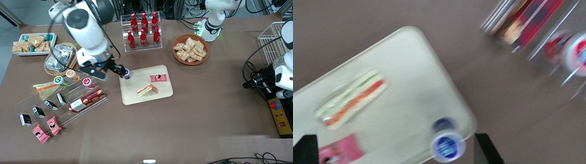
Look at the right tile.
the sandwich at (351, 98) left/right of gripper:
left
the blue-capped bottle at (447, 145) depth value:
47.6 centimetres
the blue-capped bottle at (447, 145) horizontal side vs hand:
right
gap fingertips the tray at (412, 86):
39.9 centimetres
